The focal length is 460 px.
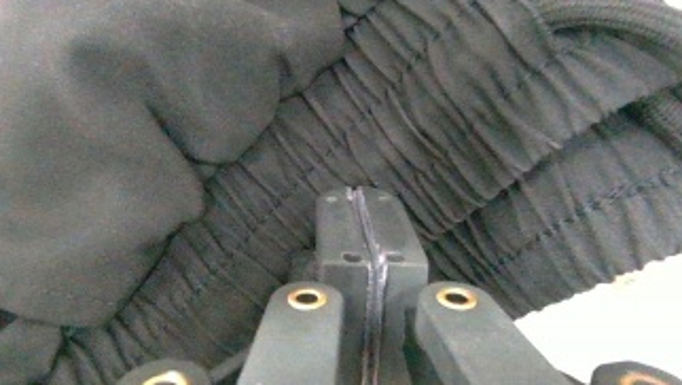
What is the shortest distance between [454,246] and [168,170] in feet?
0.322

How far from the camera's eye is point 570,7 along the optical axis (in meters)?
0.113

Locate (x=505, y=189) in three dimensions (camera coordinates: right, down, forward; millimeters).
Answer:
(47, -1, 135)

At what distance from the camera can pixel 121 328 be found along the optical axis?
0.167 metres

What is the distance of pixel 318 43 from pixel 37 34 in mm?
78

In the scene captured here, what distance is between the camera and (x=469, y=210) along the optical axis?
141 mm

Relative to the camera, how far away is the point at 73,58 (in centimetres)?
11.2

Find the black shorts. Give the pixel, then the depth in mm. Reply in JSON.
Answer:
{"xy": [121, 123], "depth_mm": 138}

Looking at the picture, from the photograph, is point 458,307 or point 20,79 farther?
point 20,79

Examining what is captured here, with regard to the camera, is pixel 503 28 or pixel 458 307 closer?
pixel 458 307

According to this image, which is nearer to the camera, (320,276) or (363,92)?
(320,276)

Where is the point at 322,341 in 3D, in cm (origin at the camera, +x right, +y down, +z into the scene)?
(-0.3, 2.1, 6.5)

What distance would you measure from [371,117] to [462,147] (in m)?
0.031

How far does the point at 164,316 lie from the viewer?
16.5 centimetres

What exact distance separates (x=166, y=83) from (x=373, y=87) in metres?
0.065

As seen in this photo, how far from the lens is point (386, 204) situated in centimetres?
12.0

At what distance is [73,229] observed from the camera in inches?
5.93

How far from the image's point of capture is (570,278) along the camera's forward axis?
13.0 centimetres
